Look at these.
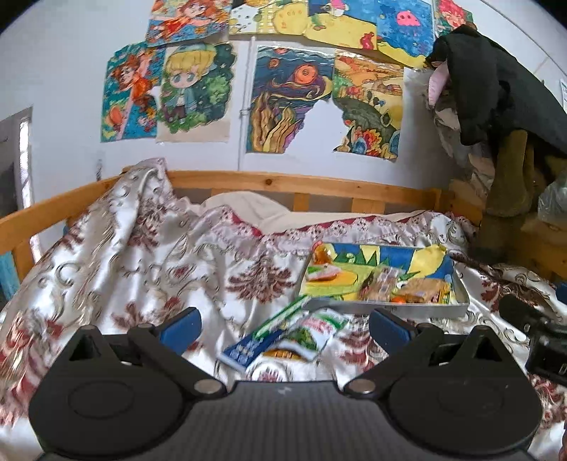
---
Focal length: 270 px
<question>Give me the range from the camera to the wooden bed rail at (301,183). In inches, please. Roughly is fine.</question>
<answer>about 31 inches</answer>
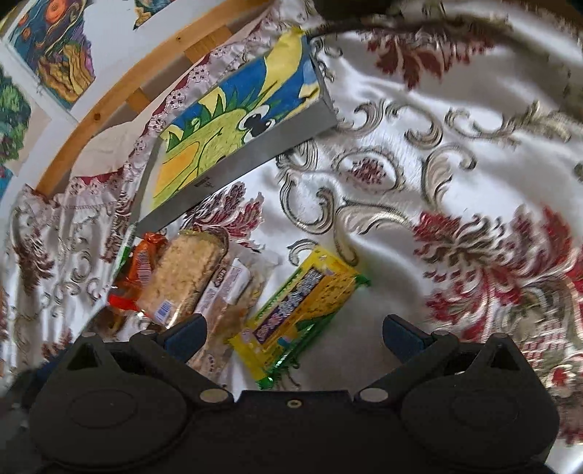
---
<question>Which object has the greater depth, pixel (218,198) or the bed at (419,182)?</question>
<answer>pixel (218,198)</answer>
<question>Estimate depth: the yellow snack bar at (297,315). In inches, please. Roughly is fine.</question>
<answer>about 7 inches</answer>
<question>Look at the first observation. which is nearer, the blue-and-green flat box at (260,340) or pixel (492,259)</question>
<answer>the blue-and-green flat box at (260,340)</answer>
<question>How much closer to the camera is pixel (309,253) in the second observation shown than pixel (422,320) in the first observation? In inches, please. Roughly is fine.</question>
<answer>8 inches</answer>
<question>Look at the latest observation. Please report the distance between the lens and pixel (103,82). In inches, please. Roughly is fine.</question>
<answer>about 19 inches</answer>
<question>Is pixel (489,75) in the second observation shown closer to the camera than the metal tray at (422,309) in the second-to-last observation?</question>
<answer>yes</answer>
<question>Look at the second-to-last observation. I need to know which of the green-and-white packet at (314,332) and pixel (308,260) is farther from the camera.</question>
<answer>pixel (308,260)</answer>
